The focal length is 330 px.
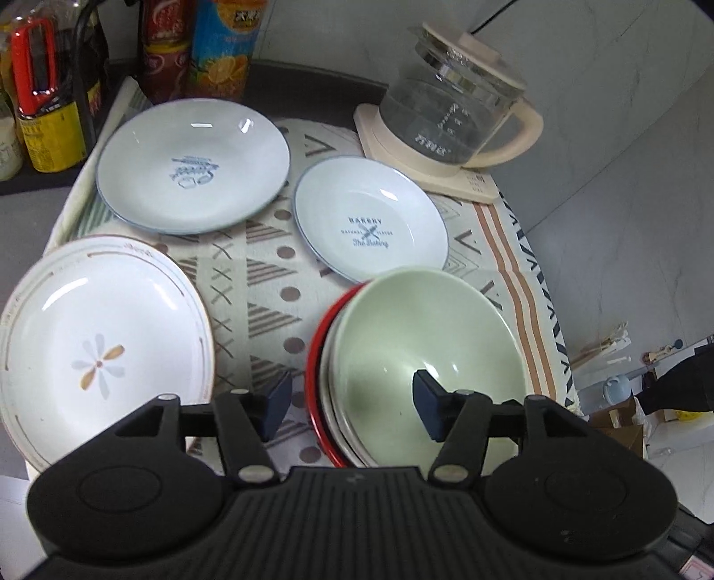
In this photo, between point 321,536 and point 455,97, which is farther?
point 455,97

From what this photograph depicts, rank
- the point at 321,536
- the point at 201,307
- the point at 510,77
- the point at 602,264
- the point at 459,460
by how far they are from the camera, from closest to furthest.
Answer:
the point at 321,536, the point at 459,460, the point at 201,307, the point at 510,77, the point at 602,264

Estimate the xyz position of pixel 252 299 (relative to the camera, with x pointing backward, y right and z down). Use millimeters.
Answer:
(-269, -84, 1)

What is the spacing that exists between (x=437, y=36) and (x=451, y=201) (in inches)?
8.94

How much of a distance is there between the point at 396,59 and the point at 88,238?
0.465 meters

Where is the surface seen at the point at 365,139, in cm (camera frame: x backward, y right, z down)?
(-39.1, 1.6, -20.3)

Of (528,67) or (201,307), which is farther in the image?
(528,67)

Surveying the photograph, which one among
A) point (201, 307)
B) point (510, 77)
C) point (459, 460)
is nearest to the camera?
point (459, 460)

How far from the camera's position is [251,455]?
0.066 metres

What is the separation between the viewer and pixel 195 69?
11.17 inches

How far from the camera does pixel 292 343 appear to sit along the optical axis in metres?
0.267

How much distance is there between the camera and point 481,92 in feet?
0.939

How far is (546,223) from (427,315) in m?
0.963

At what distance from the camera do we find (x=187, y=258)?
259mm

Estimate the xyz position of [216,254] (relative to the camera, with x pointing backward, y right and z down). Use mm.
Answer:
(-272, -120, -38)

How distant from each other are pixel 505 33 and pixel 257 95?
0.396 metres

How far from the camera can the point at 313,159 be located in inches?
14.33

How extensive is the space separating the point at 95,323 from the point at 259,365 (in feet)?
0.459

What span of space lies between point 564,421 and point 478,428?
2.8 centimetres

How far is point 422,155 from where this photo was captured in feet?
1.205

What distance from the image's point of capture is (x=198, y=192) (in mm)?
289

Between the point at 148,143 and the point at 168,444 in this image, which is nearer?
the point at 168,444

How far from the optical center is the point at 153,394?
0.659 feet
